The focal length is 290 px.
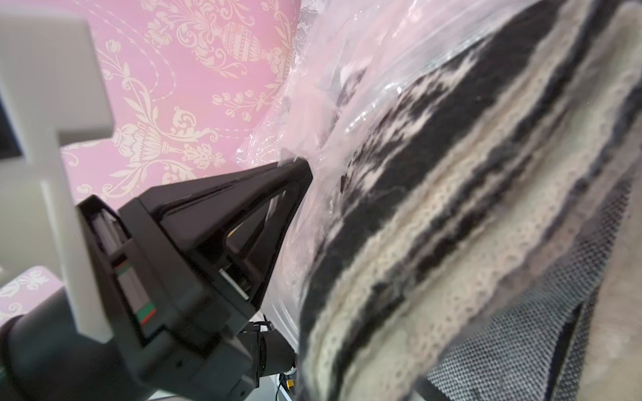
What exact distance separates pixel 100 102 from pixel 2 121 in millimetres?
22

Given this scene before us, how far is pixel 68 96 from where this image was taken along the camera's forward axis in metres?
0.09

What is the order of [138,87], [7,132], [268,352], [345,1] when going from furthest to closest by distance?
[138,87]
[345,1]
[268,352]
[7,132]

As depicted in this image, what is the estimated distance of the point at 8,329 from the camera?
0.12 m

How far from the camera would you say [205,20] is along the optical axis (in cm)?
69.8

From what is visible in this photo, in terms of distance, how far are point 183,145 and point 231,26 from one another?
303mm

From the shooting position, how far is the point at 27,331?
121 millimetres

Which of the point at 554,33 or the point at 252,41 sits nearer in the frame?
the point at 554,33

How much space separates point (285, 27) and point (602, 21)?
0.87 metres

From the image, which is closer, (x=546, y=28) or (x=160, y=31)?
(x=546, y=28)

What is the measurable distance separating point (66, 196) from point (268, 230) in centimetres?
8.4

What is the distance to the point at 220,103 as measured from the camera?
734mm

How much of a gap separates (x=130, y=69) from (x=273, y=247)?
656mm

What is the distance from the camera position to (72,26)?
0.09m

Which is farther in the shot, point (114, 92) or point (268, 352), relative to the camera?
point (114, 92)

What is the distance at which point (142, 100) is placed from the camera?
64.1 cm

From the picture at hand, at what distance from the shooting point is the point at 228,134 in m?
0.75

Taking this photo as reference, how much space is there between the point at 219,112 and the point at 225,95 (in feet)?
0.14

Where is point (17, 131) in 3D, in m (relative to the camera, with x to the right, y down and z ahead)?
(-0.082, -0.017, 0.083)

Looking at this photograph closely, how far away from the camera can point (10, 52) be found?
7.8 centimetres

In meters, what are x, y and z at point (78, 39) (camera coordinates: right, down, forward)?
(-0.069, -0.043, 0.087)

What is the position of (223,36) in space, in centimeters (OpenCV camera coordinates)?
(-23.6, -37.6, 72.6)

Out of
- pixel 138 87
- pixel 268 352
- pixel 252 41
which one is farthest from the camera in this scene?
pixel 252 41
